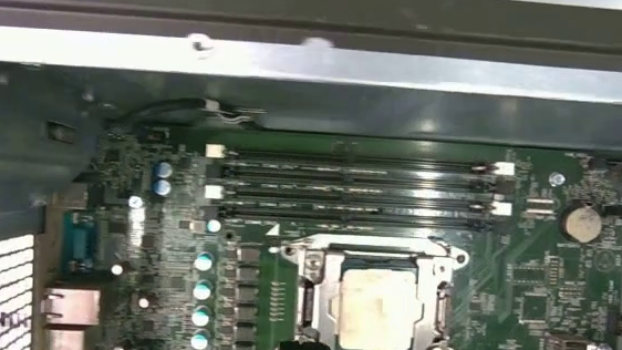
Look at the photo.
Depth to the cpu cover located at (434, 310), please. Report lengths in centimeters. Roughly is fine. 23 centimeters.
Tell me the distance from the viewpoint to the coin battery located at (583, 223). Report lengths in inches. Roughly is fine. 9 inches.
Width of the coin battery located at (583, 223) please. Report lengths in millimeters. 23 millimeters.
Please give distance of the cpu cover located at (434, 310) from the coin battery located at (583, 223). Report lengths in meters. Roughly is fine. 0.10 meters.
